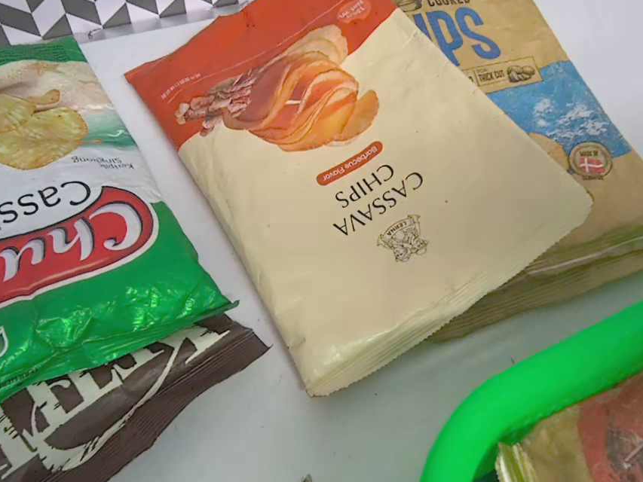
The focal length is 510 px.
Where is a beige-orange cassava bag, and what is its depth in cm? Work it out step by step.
Pixel: (383, 195)
Opposite edges: (229, 235), (474, 86)
Size in pixels = √((474 − 229)² + (235 − 86)²) = 287 px
Actual size ≈ 19.0 cm
Depth = focal length × actual size / size in pixels = 510 × 19.0 / 287 = 33.8 cm
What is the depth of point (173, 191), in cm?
36.7
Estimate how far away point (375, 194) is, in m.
0.33
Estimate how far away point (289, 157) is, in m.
0.35
